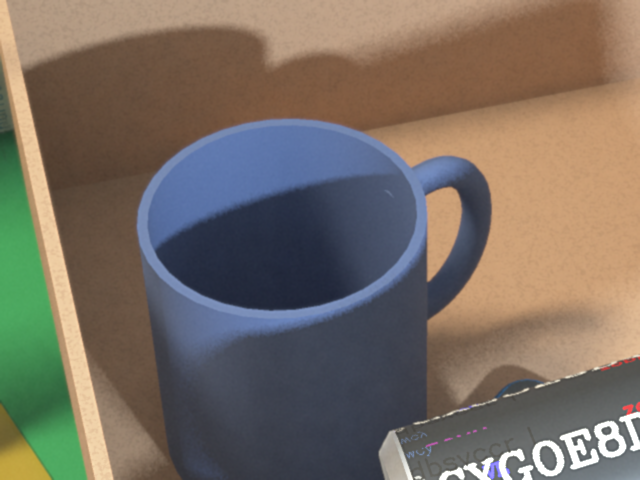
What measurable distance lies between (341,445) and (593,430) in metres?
0.130

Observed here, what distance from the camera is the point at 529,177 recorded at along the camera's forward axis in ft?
2.328

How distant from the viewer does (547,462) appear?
458 millimetres

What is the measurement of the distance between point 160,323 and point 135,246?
12.9 cm

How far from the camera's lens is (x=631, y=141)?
72.2 centimetres

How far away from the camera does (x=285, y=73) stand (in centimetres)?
70.3

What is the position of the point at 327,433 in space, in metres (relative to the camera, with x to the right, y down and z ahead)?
(0.002, 0.057, 0.569)

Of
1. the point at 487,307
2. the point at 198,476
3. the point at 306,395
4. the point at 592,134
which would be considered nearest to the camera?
the point at 306,395

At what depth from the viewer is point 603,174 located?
27.92 inches

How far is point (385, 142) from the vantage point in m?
0.726

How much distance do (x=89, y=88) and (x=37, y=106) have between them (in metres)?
0.019

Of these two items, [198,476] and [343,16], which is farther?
[343,16]

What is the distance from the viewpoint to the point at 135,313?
2.189 feet

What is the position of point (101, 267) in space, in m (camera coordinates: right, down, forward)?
(-0.077, 0.010, 0.684)

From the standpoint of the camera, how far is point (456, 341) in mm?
652

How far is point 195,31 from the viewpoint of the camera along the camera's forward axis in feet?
2.231

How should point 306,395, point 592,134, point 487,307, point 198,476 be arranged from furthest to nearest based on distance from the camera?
point 592,134
point 487,307
point 198,476
point 306,395

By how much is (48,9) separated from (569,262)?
0.199 metres

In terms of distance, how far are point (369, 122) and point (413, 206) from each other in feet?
0.529

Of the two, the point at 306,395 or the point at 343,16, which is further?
the point at 343,16

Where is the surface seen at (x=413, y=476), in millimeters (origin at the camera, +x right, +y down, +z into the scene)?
(22, 56, 460)
